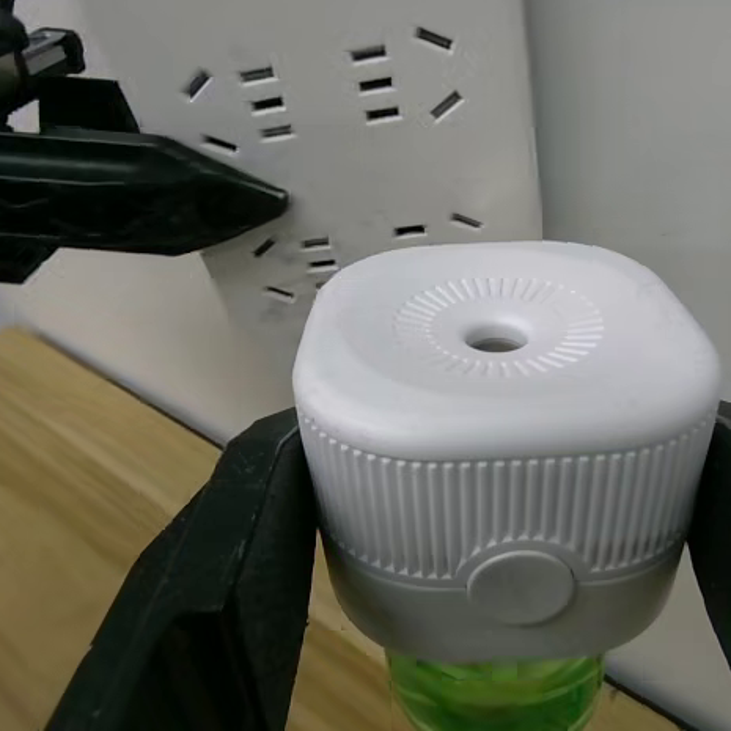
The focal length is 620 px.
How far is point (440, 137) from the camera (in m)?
0.153
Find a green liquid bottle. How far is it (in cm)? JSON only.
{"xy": [495, 697], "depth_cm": 9.0}
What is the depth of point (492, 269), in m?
0.105
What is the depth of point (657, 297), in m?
0.092
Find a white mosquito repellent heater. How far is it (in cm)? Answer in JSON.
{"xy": [505, 370], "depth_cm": 7.7}
